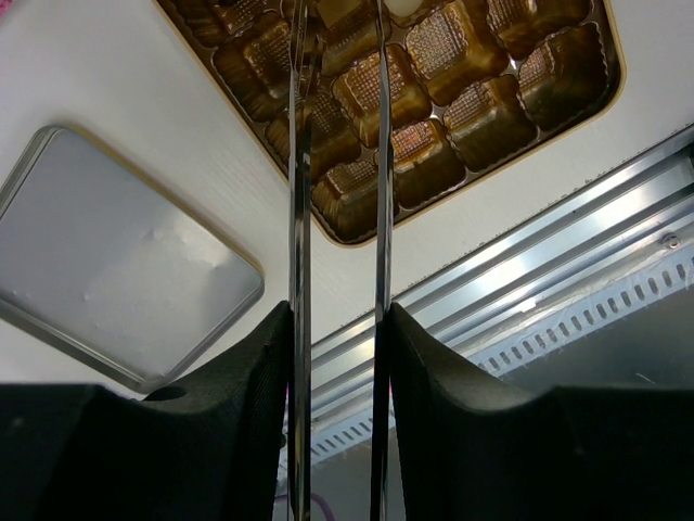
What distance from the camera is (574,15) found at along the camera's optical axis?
0.208 metres

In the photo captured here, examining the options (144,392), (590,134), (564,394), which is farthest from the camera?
(144,392)

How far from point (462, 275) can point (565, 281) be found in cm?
8.5

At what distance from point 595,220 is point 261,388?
1.017 ft

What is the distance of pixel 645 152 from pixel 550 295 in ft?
0.410

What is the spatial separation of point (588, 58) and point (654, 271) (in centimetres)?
19.9

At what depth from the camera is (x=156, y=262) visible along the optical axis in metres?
0.332

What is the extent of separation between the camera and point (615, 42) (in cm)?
20.4

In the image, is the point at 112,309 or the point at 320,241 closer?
the point at 320,241

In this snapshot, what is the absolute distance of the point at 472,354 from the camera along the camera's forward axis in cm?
38.2

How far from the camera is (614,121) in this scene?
278 mm

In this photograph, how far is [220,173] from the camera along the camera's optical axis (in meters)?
0.296

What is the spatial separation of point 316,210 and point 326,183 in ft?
0.074

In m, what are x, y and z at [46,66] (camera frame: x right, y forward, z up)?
(-0.187, 0.260, 0.121)

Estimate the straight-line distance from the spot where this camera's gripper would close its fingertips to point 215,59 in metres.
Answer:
0.149

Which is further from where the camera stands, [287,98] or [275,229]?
[275,229]

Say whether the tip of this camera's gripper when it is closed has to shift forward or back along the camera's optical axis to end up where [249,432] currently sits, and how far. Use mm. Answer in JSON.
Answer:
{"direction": "back", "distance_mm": 72}

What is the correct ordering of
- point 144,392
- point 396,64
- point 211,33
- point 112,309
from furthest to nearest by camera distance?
point 144,392 → point 112,309 → point 396,64 → point 211,33

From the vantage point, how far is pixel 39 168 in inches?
11.51

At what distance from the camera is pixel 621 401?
0.034 meters

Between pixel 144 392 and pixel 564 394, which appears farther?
pixel 144 392

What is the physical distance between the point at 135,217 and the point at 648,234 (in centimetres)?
38.6

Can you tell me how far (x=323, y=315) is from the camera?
1.181 feet

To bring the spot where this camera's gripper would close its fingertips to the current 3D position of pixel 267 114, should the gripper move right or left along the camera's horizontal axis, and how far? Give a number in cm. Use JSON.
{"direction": "left", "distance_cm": 4.0}

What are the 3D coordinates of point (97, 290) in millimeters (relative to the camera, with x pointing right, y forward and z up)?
(-205, 345, -22)

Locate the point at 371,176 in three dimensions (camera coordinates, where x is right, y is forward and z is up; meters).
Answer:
(0.015, 0.270, 0.055)

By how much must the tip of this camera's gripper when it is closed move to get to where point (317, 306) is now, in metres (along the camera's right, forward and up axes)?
(-0.022, 0.206, -0.018)
